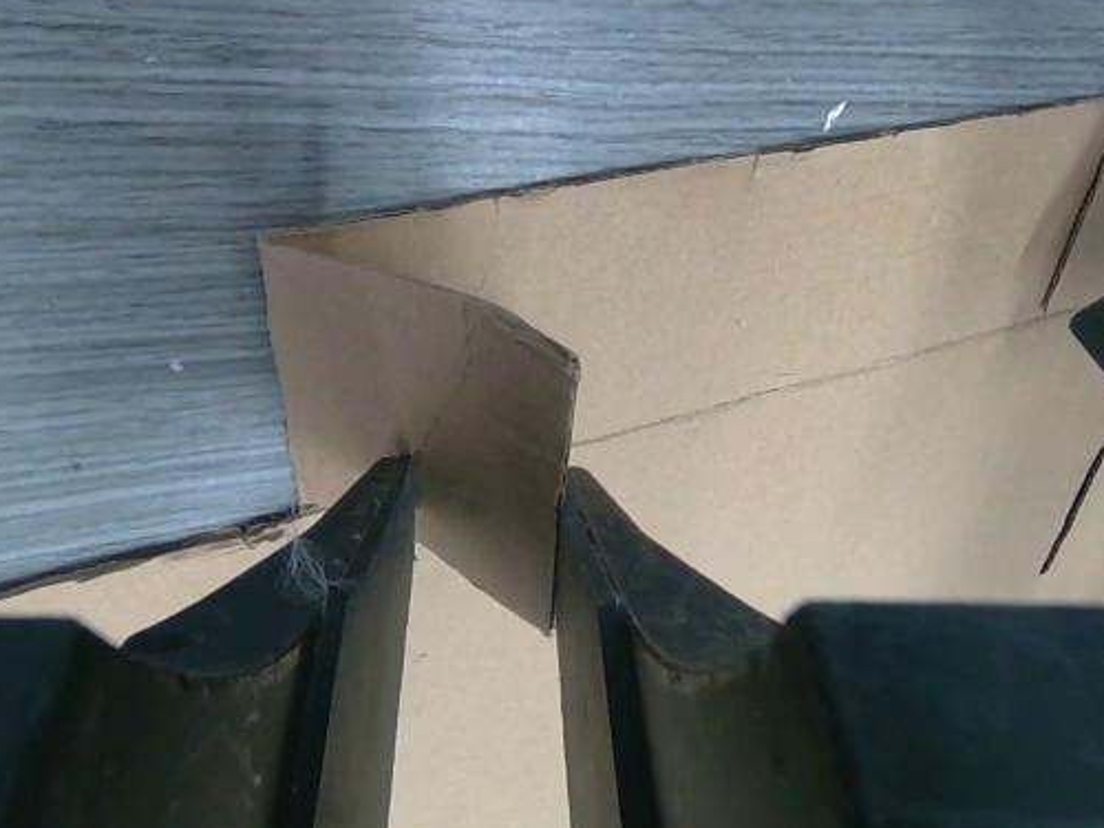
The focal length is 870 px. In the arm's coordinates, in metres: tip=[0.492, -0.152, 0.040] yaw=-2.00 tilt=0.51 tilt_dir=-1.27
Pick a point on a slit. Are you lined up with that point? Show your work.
Slit: pixel (1098, 458)
Where the gripper would land: (471, 466)
Gap right in the picture ≈ 0.236 m
Gap up in the picture ≈ -0.080 m
Picture right, in the arm's axes = (cos(yaw), sin(yaw)) = (cos(-2.00), sin(-2.00)) = (-0.416, -0.909)
Picture up, in the arm's axes = (-sin(yaw), cos(yaw)) = (0.909, -0.416)
Move = gap right × picture right + gap up × picture up = 0.236 × (-0.416, -0.909) + (-0.080) × (0.909, -0.416) = (-0.171, -0.181) m
Target = tip + move = (0.492, -0.152) + (-0.171, -0.181) = (0.321, -0.333) m
Length of the move = √((-0.171)² + (-0.181)²) = 0.249 m
Lined up (within 0.02 m)? 0.249 ≥ 0.02, so no
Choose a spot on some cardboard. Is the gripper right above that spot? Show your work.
Cardboard: pixel (833, 398)
Where the gripper would land: (471, 466)
Gap right in the picture ≈ 0.106 m
Gap up in the picture ≈ -0.024 m (measured in the arm's xy plane; from this camera angle, the point appears above the landing spot)
Picture right, in the arm's axes = (cos(yaw), sin(yaw)) = (cos(-2.00), sin(-2.00)) = (-0.416, -0.909)
Picture up, in the arm's axes = (-sin(yaw), cos(yaw)) = (0.909, -0.416)
Move = gap right × picture right + gap up × picture up = 0.106 × (-0.416, -0.909) + (-0.024) × (0.909, -0.416) = (-0.066, -0.086) m
Target = tip + move = (0.492, -0.152) + (-0.066, -0.086) = (0.426, -0.238) m
Length of the move = √((-0.066)² + (-0.086)²) = 0.108 m
Lined up (within 0.02 m)? 0.108 ≥ 0.02, so no
